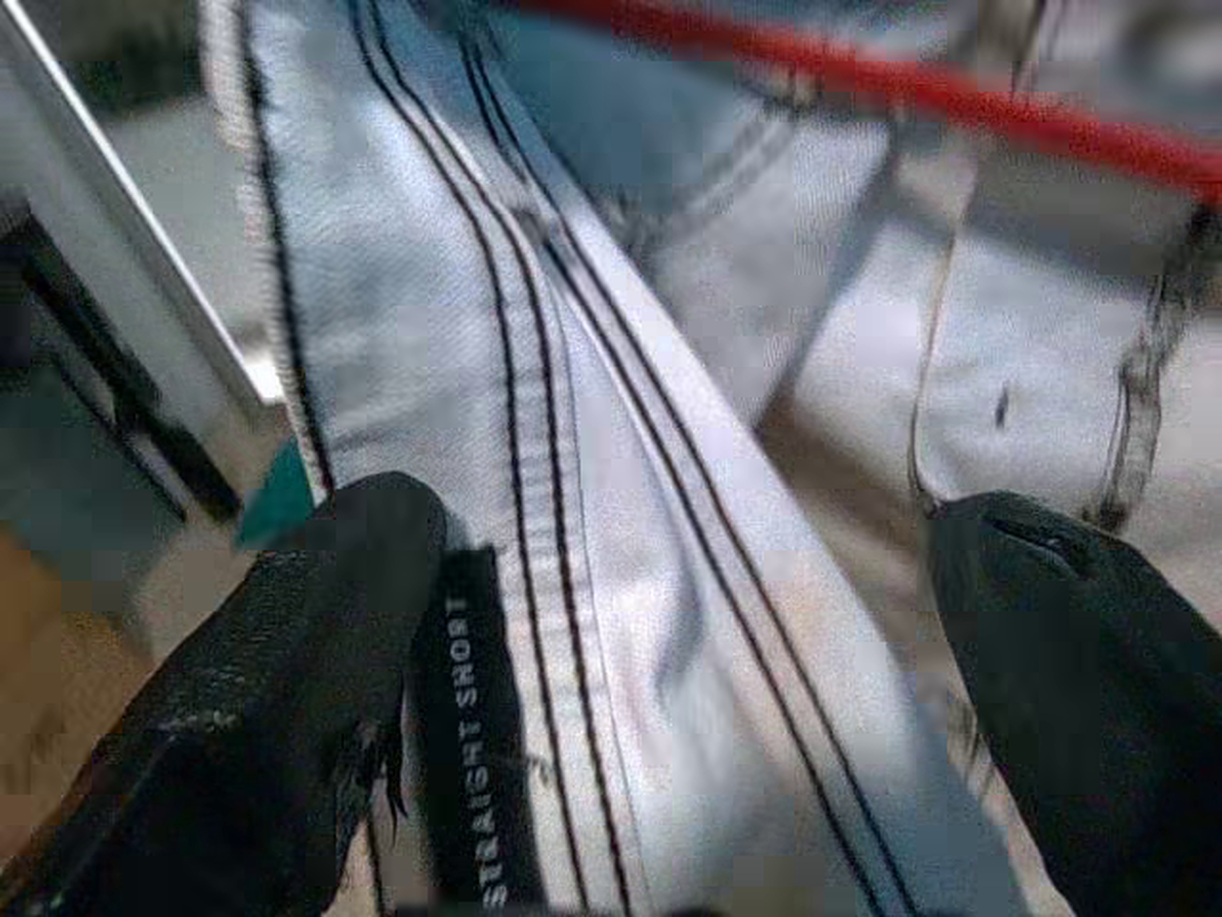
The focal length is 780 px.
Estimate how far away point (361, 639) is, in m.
0.07
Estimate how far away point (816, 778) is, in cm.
10.1
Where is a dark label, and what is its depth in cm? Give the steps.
Position in the image: (468, 721)
Endpoints: (419, 737), (519, 724)
Apparent span = √((519 − 419)² + (737 − 724)²) = 101 px
Physical span ≈ 1.3 cm
Distance from the camera = focal length × physical span / apparent span = 780 × 1.3 / 101 = 10.0 cm
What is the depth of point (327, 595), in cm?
6.9
